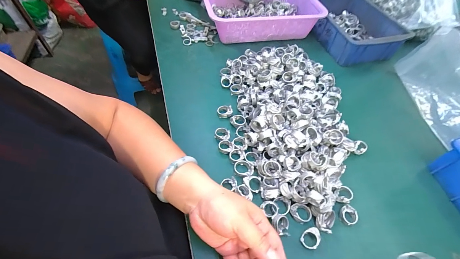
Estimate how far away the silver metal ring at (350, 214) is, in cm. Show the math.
Endpoints: (349, 204), (349, 225)
Real span ≈ 3.2 cm
Span in the image = 225 - 204 = 21 px
Focal length ≈ 220 px
Depth = focal length * real span / span in the image = 220 * 3.2 / 21 = 33.5 cm
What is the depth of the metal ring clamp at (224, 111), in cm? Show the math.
Endpoints: (216, 111), (232, 111)
Real span ≈ 3.2 cm
Span in the image = 232 - 216 = 16 px
Depth = focal length * real span / span in the image = 220 * 3.2 / 16 = 44.0 cm
